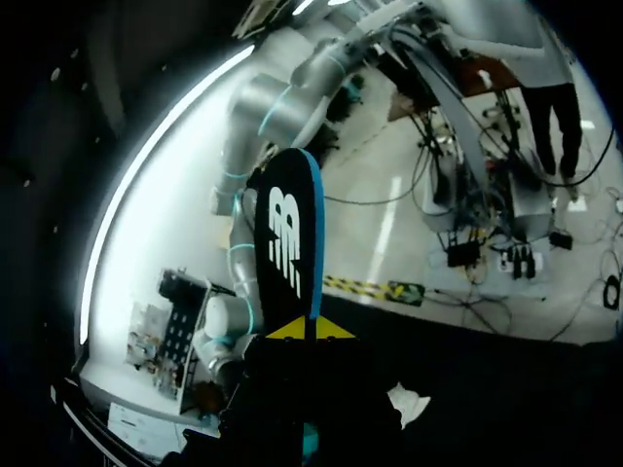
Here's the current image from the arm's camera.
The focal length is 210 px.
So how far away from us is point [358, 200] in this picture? Point [358, 200] sits about 205 cm away.
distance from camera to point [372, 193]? 195 cm or so.
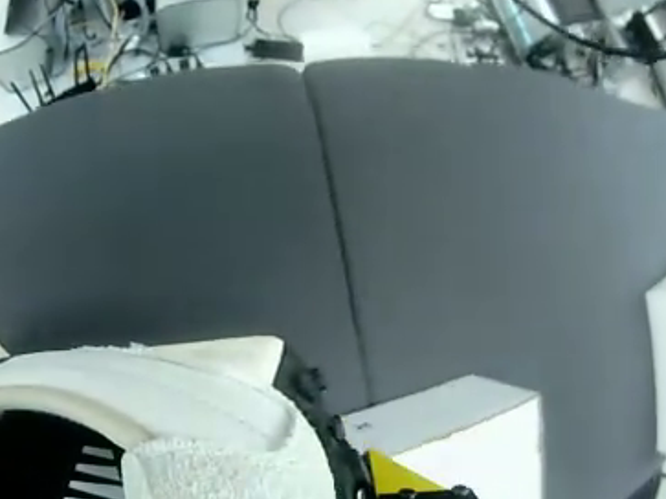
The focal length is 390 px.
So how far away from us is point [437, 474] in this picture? Point [437, 474] sits about 24 cm away.
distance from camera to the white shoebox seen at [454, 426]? 25 cm or so.
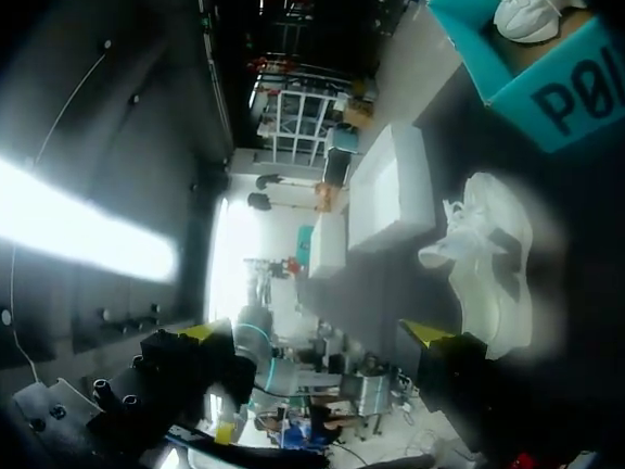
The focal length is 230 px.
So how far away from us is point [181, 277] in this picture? Point [181, 277] sits about 419 cm away.
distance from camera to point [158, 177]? 292 cm or so.
